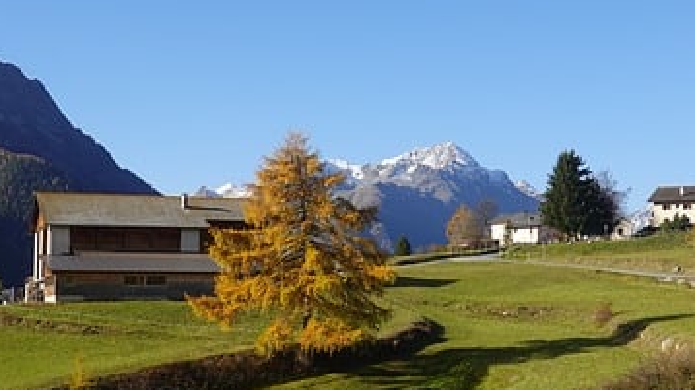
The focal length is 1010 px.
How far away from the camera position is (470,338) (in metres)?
63.4

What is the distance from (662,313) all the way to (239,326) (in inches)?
1032

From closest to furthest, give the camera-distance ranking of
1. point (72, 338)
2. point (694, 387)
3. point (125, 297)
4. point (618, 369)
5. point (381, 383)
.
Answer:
1. point (694, 387)
2. point (618, 369)
3. point (381, 383)
4. point (72, 338)
5. point (125, 297)

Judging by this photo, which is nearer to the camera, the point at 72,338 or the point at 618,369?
the point at 618,369

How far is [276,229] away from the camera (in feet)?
175

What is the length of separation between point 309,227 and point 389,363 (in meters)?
9.23

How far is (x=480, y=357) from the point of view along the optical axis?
2173 inches

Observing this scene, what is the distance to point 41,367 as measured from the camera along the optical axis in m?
52.6

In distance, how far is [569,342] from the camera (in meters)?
58.5

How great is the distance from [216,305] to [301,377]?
232 inches

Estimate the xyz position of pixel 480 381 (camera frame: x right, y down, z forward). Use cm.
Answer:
(647, 909, 4963)

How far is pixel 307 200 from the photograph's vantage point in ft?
179

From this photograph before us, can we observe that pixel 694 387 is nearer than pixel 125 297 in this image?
Yes

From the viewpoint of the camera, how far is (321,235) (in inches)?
2154

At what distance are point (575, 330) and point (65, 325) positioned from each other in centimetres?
3213

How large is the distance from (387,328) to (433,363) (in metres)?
6.62

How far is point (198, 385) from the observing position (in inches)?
1973

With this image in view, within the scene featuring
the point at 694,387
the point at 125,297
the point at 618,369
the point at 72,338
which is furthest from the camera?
the point at 125,297

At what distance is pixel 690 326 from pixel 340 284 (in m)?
18.6

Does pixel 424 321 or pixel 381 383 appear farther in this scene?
pixel 424 321

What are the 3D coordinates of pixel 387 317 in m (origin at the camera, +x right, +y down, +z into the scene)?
(2.17, 6.71, 55.72)

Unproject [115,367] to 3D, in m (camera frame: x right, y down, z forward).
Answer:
(-11.45, 8.53, 49.97)

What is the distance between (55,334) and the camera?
203 feet
